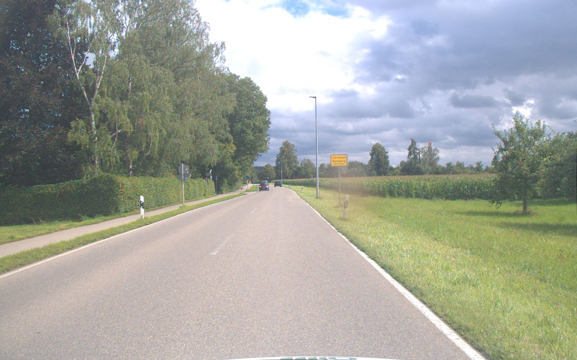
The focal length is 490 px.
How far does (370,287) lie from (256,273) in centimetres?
185

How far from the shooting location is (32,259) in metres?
9.54

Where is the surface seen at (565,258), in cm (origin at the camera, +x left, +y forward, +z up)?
(-543, 969, -156)

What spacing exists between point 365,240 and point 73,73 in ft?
118

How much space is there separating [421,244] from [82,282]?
8.34m

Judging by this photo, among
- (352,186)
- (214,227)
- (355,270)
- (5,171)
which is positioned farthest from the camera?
(352,186)

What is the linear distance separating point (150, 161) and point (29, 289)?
1464 inches

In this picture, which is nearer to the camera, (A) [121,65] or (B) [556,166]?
(B) [556,166]

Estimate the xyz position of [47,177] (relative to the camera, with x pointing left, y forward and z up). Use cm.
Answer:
(1757, 3470, -4)

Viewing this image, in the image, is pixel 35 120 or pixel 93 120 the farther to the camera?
pixel 93 120

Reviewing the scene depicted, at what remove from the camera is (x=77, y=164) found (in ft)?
126

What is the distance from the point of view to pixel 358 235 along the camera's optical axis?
12.6 m

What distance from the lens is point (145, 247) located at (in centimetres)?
1100

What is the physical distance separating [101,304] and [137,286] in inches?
40.8

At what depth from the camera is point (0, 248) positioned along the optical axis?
16260 millimetres

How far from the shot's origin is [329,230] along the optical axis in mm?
14909

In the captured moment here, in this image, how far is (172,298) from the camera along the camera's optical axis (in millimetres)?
6102

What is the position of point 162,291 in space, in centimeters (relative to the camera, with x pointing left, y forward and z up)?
(177, 658, -148)

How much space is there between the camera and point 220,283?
7.12 meters

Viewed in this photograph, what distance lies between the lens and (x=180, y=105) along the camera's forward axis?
143ft

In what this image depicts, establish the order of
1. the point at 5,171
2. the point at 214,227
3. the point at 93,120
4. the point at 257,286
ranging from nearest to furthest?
the point at 257,286 → the point at 214,227 → the point at 93,120 → the point at 5,171

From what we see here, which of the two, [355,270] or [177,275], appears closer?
[177,275]

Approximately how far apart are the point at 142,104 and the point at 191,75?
15.8m
